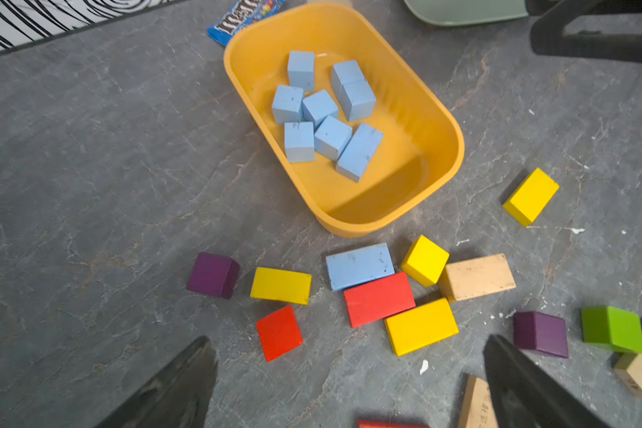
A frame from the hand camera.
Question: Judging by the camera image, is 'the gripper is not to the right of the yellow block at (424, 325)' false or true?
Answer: true

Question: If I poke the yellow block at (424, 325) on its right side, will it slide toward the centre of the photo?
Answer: yes

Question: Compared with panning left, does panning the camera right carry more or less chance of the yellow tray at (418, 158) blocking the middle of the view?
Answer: more

